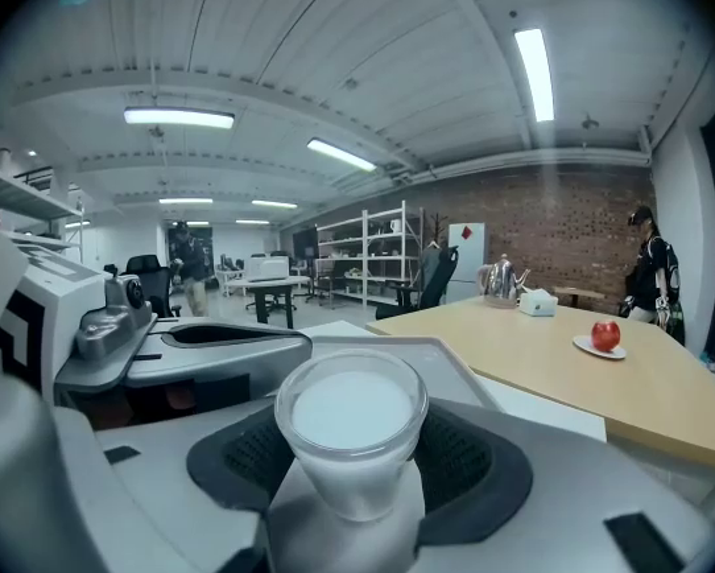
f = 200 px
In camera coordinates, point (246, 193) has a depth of 468 cm.
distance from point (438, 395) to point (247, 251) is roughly 661 cm
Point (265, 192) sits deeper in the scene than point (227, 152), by 204 cm.
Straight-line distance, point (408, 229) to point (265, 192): 380 cm.
